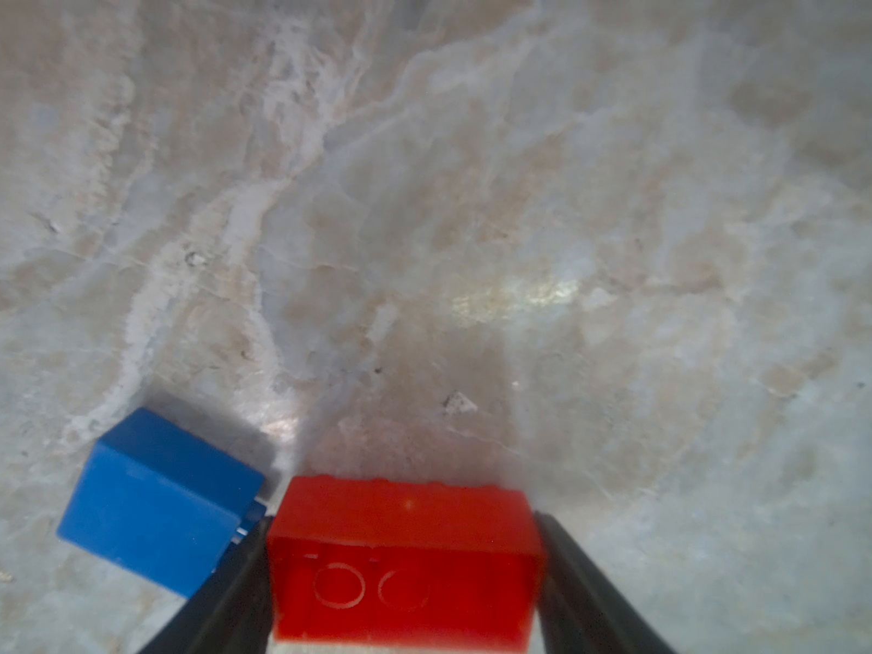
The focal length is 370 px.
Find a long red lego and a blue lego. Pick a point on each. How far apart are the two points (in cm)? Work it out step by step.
Long red lego: at (402, 564), depth: about 8.1 cm
Blue lego: at (162, 500), depth: about 9.1 cm
Offset across the image: about 6.0 cm
Depth offset = 9.1 - 8.1 = 1.0 cm
Total distance = sqrt(offset across the image^2 + depth offset^2) = sqrt(6.0^2 + 1.0^2) = 6.1 cm
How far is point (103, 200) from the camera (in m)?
0.085
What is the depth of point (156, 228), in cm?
8.7
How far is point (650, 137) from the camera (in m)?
0.081
